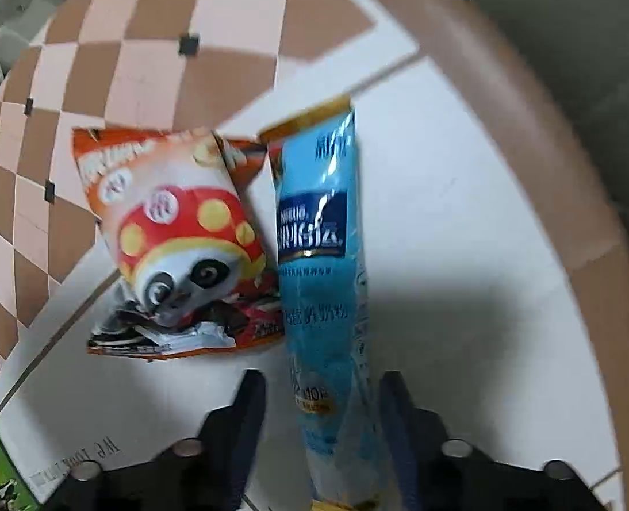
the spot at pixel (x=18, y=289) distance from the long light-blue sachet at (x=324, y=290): 22.0cm
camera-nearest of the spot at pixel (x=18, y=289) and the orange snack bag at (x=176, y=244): the orange snack bag at (x=176, y=244)
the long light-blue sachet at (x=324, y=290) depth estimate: 11.3cm
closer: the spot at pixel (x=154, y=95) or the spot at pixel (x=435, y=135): the spot at pixel (x=435, y=135)
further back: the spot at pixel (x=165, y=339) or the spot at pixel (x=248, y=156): the spot at pixel (x=248, y=156)
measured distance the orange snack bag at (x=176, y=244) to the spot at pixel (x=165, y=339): 3.1cm
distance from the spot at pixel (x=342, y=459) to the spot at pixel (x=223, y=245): 8.7cm
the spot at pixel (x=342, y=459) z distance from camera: 11.4cm
